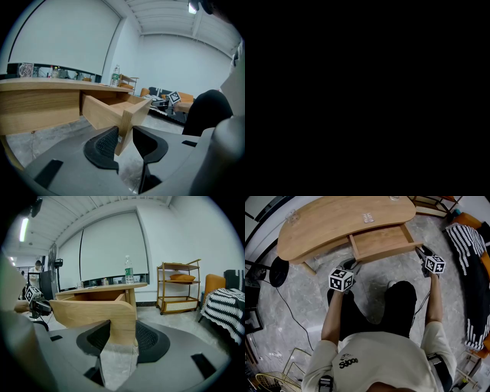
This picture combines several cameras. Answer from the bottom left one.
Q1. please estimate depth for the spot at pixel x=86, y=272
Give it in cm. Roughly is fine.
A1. 135cm

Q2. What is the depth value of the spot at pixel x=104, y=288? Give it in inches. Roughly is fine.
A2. 10in

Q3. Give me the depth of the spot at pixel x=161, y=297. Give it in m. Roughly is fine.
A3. 0.89m

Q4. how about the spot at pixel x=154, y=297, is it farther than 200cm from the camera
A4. no

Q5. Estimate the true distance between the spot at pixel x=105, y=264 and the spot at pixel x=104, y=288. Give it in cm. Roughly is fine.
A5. 119cm

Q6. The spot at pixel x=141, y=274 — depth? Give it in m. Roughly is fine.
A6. 1.17m

